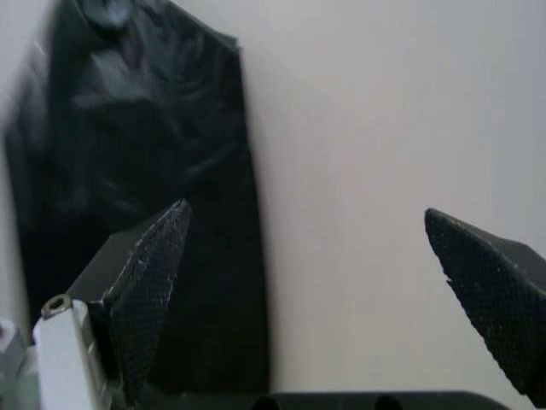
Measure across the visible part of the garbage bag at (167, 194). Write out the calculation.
Physical size: about 31.4 cm
Edge pixels: (16, 211), (255, 185)
Size in the image = sqrt((255 - 16)^2 + (211 - 185)^2) = 240 px
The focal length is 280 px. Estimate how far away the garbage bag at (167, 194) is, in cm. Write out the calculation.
Distance from the camera = focal length * physical size / size in the image = 280 * 31.4 / 240 = 36.6 cm
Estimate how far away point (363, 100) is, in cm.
37.5
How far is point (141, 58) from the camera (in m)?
0.36
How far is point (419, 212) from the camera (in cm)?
37.3
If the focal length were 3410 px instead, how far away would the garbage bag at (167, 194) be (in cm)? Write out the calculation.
Distance from the camera = focal length * physical size / size in the image = 3410 * 31.4 / 240 = 446.1 cm
